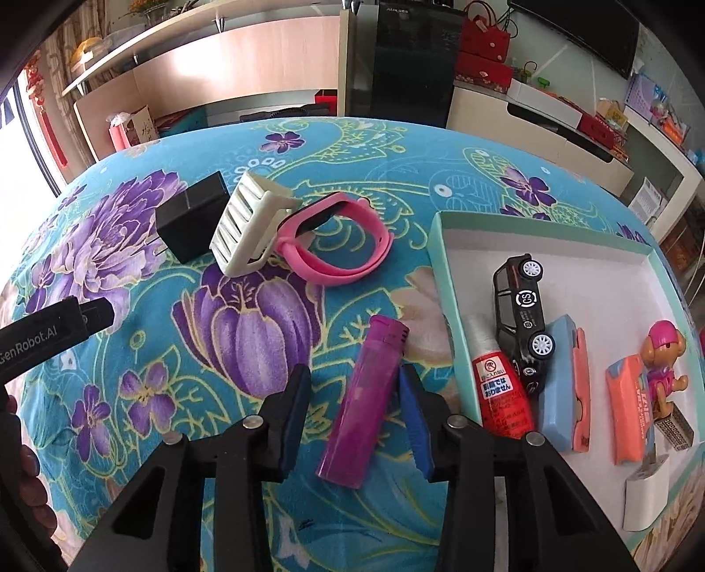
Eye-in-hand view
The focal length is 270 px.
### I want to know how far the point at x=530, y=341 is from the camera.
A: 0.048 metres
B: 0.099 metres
B

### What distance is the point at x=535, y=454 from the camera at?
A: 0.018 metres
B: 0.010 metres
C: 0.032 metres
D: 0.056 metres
D

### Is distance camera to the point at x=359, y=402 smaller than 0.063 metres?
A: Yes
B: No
B

